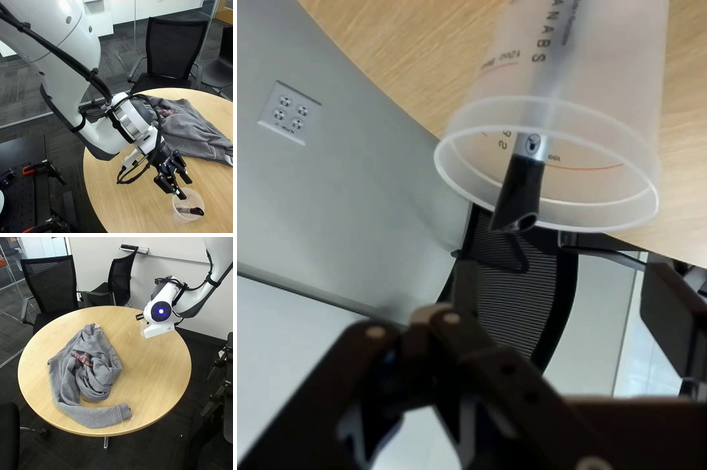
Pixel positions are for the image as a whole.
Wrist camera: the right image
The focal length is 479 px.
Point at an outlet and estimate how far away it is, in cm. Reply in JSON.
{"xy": [289, 112], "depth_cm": 119.1}
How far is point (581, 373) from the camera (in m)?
1.86
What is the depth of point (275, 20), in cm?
118.2
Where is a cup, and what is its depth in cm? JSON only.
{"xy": [604, 117], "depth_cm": 15.2}
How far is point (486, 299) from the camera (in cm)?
117.8
